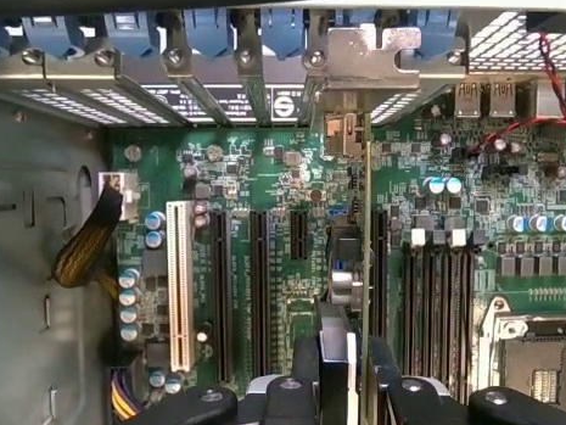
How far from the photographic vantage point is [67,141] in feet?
0.72

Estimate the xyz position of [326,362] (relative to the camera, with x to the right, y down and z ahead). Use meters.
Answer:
(0.012, 0.041, 0.131)

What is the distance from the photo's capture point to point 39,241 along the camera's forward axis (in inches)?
7.65

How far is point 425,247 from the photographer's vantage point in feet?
0.81

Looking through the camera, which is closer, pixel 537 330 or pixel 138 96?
pixel 138 96

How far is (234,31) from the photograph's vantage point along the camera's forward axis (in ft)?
0.44

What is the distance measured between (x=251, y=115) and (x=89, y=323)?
129 mm

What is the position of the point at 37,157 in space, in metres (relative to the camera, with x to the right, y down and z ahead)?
(-0.097, -0.022, 0.192)

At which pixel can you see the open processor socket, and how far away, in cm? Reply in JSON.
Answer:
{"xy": [543, 367], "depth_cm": 25.4}

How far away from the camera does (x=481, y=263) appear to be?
0.25 meters

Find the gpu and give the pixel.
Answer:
(340, 294)

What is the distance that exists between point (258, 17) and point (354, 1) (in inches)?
1.54

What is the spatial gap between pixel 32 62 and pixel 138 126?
0.11 meters

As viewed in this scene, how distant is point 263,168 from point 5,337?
5.43 inches

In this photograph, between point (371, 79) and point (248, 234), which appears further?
point (248, 234)

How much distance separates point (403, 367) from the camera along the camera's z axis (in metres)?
0.25

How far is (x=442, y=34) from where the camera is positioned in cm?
12.8

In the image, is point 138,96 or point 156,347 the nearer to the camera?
point 138,96

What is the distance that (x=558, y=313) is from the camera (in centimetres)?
25.4
